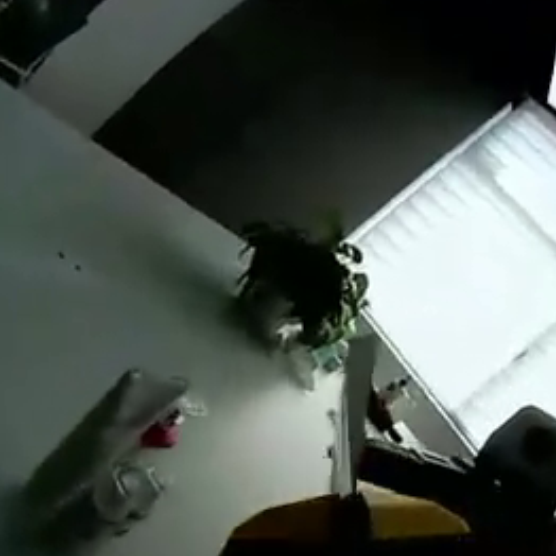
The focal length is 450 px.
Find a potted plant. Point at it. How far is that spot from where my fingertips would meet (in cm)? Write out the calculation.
Where the fingertips would meet: pixel (322, 462), depth ≈ 12.4 cm
Potted plant: pixel (302, 287), depth ≈ 111.7 cm
Ahead = object depth - fingertip depth = 111.7 - 12.4 = 99.3 cm
Right of the fingertips ≈ -6.9 cm
Down from the fingertips ≈ -5.5 cm
Total distance = √(ahead² + right² + down²) = √(99.3² + (-6.9)² + (-5.5)²) = 99.7 cm
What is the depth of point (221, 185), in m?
2.987
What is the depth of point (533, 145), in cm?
259.3
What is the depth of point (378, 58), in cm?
287.9
